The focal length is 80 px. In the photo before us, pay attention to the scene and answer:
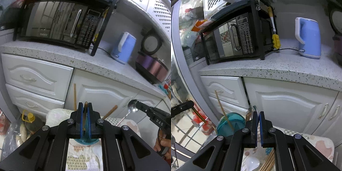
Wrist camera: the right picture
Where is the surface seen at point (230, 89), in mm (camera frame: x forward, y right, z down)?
(447, -147, 20)

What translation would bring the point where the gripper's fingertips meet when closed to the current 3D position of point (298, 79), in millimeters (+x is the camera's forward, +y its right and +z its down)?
(119, 138, -71)

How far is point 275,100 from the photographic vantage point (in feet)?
1.216

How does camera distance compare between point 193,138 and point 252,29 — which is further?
point 193,138

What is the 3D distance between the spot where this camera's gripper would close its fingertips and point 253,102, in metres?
0.337

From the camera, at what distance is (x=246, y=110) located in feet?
1.576

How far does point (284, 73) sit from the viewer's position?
260 millimetres

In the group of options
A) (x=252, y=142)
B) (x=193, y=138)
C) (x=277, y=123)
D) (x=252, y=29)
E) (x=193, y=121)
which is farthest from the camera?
(x=193, y=138)

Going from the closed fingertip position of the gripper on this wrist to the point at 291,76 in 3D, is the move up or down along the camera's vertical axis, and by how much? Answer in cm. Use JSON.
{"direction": "up", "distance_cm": 8.1}

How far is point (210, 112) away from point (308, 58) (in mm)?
966

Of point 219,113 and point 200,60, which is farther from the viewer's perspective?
point 219,113

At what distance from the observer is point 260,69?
0.964 ft

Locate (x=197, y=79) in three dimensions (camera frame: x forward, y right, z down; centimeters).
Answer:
(59.2, -53.0, -6.7)

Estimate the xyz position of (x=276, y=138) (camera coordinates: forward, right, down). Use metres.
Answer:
(0.062, 0.019, 0.048)

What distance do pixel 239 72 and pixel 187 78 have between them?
0.509 meters

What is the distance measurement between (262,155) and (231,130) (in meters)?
0.161

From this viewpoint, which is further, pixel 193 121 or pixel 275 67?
pixel 193 121

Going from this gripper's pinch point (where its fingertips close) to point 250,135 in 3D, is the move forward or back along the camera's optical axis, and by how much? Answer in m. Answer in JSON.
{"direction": "back", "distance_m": 0.053}

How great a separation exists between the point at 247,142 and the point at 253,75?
279 millimetres

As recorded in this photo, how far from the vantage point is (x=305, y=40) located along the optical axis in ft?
1.104

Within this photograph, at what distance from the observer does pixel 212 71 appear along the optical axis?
1.466 feet

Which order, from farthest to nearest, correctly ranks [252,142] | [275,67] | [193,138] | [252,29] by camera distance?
1. [193,138]
2. [252,29]
3. [275,67]
4. [252,142]

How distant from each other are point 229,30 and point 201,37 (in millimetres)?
369

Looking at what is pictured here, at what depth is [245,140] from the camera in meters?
0.065

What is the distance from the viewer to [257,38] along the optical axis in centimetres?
33.5

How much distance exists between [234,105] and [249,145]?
0.499 metres

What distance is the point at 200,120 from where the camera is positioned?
0.789 metres
